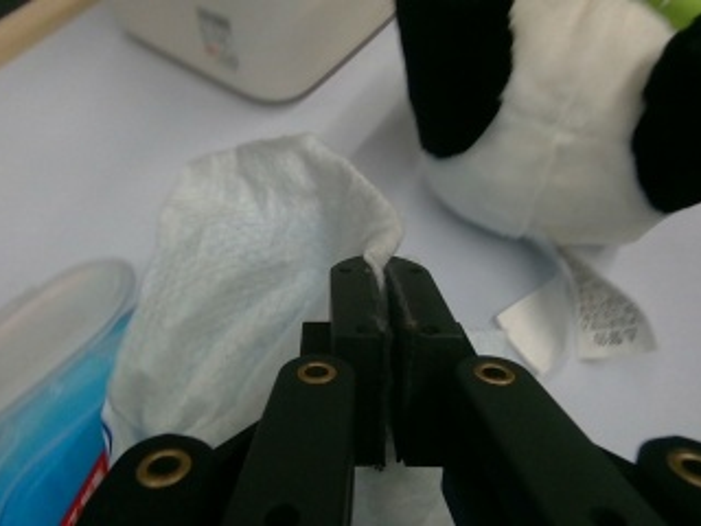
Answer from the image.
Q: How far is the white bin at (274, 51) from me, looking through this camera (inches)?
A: 10.5 inches
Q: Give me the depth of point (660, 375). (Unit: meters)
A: 0.233 meters
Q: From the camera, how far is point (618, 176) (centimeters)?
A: 20.1 centimeters
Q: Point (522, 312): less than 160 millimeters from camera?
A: No
